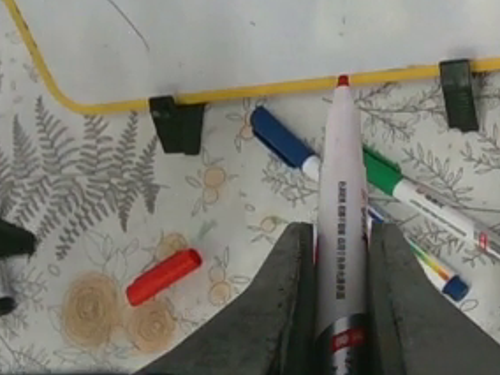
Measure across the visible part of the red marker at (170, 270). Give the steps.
Physical span ≈ 4.3 cm
Opposite edges: (127, 298), (197, 253)
Apparent span = √((197 − 127)² + (298 − 253)²) = 83 px
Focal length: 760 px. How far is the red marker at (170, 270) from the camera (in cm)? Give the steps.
Depth = focal length × physical span ÷ apparent span = 760 × 4.3 ÷ 83 = 39.4 cm
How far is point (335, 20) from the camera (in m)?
0.345
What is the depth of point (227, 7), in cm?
35.7
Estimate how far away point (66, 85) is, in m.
0.410
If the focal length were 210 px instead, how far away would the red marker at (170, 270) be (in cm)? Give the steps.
Depth = focal length × physical span ÷ apparent span = 210 × 4.3 ÷ 83 = 10.9 cm
